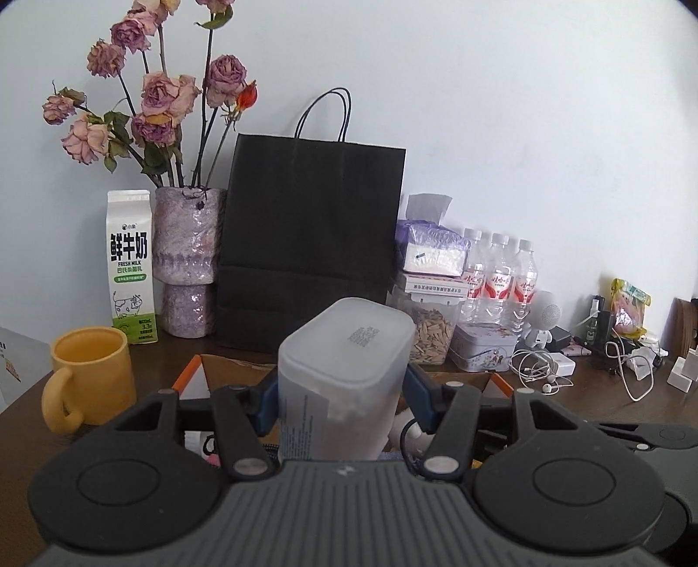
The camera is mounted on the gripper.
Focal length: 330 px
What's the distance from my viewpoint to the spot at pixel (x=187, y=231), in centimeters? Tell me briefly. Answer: The depth of the spot at pixel (x=187, y=231) is 43 centimeters.
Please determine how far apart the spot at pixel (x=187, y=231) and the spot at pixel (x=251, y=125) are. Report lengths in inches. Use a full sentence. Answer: A string stretched from the spot at pixel (x=187, y=231) to the spot at pixel (x=251, y=125) would measure 9 inches.
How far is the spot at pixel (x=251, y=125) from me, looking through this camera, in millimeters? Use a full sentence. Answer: Looking through the camera, the spot at pixel (x=251, y=125) is about 503 millimeters away.
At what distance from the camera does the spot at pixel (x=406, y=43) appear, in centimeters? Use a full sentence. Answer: The camera sees the spot at pixel (x=406, y=43) at a depth of 48 centimeters.
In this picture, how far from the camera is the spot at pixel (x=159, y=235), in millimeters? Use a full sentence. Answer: In camera coordinates, the spot at pixel (x=159, y=235) has a depth of 427 millimeters.
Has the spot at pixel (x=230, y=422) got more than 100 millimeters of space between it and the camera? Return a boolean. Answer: False
